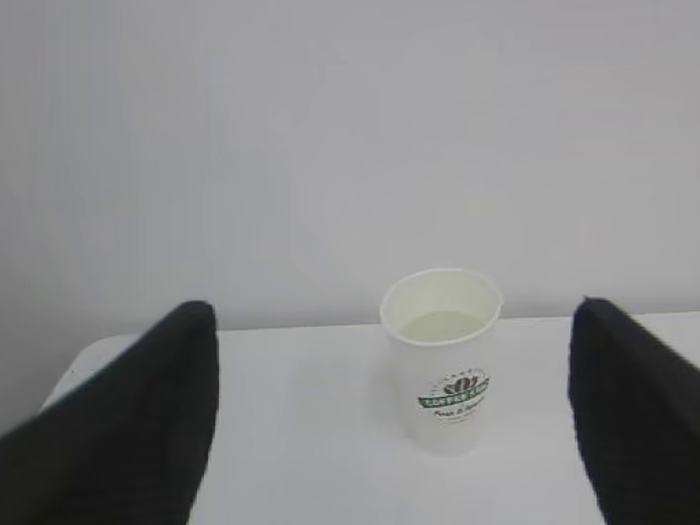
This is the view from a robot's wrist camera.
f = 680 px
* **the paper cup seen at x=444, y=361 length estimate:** 12.9 centimeters
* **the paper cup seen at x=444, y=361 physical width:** 7.4 centimeters
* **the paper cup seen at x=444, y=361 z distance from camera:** 44.3 centimeters
